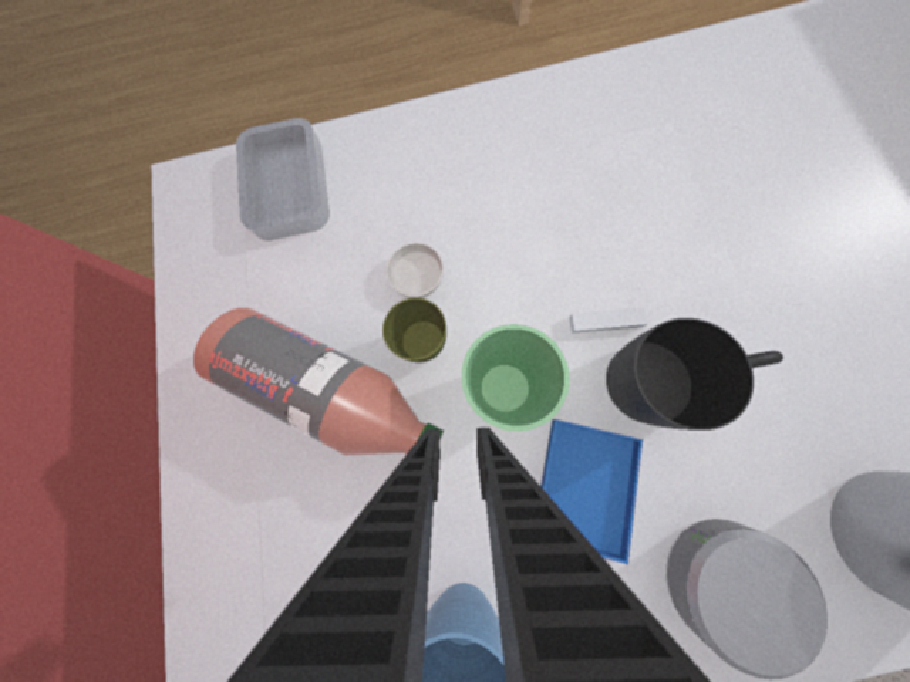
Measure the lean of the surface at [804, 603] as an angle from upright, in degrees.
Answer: about 90 deg
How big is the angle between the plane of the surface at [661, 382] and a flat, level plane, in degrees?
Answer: about 0 deg
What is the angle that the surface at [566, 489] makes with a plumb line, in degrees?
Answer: about 90 deg
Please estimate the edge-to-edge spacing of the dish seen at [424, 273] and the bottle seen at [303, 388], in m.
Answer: about 0.07 m
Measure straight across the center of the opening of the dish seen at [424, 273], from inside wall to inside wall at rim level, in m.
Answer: about 0.05 m
